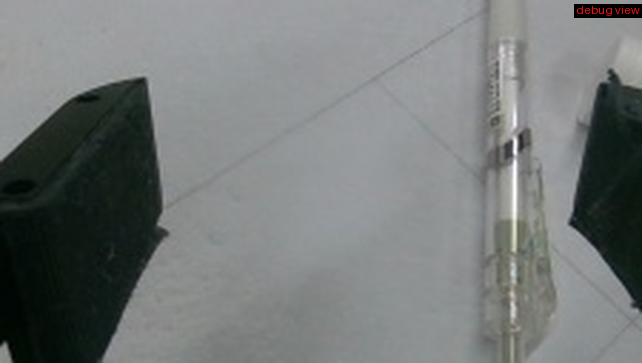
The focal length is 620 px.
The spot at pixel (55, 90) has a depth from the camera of 6.7 inches.
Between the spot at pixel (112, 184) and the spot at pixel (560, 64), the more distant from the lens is the spot at pixel (560, 64).
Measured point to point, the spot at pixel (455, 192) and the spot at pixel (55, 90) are 4.4 inches apart.
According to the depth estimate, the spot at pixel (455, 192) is 6.3 inches from the camera.
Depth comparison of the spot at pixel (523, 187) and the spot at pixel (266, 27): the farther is the spot at pixel (266, 27).
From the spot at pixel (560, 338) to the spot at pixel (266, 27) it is 4.7 inches.
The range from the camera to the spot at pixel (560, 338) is 5.5 inches.
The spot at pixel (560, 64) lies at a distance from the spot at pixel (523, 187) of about 1.8 inches.
